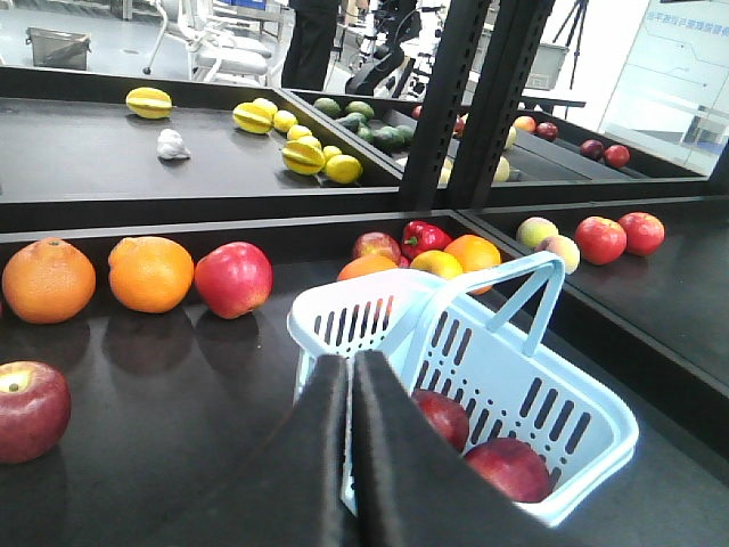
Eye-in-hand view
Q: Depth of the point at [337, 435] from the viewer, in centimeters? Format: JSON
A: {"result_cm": 8}
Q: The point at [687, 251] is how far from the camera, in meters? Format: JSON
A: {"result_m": 1.30}
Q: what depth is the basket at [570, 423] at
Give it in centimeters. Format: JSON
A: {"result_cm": 50}
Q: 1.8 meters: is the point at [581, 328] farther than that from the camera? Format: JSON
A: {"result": false}
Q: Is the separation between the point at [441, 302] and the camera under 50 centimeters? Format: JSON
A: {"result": true}
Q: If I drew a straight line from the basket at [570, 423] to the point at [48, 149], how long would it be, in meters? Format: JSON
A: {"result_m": 1.02}
